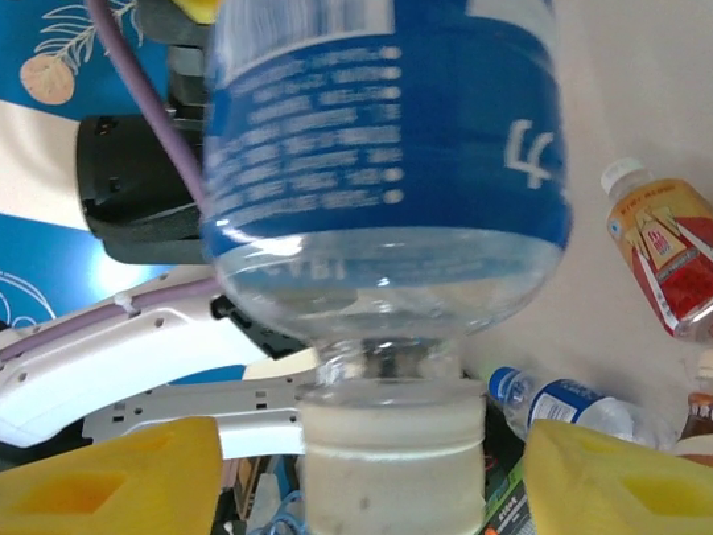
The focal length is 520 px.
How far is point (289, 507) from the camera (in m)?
0.768
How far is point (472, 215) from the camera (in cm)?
6.6
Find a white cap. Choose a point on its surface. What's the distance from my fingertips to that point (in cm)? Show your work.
Where the fingertips would meet: pixel (373, 443), depth ≈ 9.4 cm
White cap: pixel (388, 469), depth ≈ 7.2 cm
Ahead = object depth − fingertip depth = 7.2 − 9.4 = -2.2 cm
Right of the fingertips ≈ 0.2 cm
Down from the fingertips ≈ -0.4 cm
Distance = √(ahead² + right² + down²) = √((-2.2)² + 0.2² + (-0.4)²) = 2.2 cm
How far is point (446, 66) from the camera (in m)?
0.066
